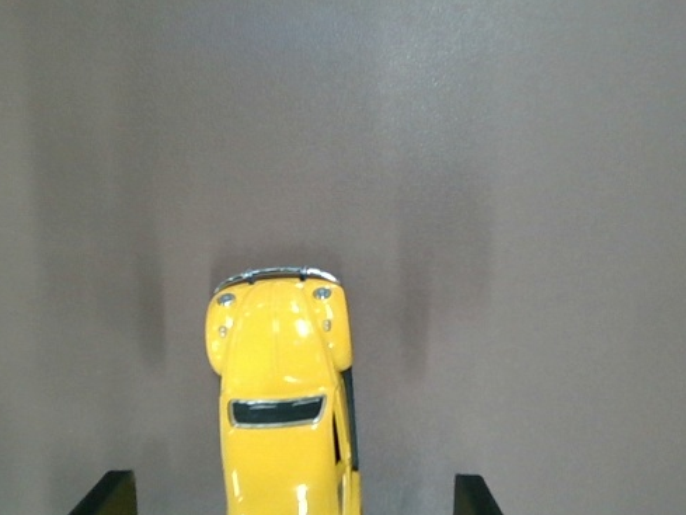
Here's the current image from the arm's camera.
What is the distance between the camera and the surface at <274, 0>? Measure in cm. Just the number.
17.4
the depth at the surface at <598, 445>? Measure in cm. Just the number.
18.9
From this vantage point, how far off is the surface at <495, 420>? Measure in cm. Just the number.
18.8
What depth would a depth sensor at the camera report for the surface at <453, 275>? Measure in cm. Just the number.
18.3
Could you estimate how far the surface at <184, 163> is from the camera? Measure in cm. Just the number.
17.9
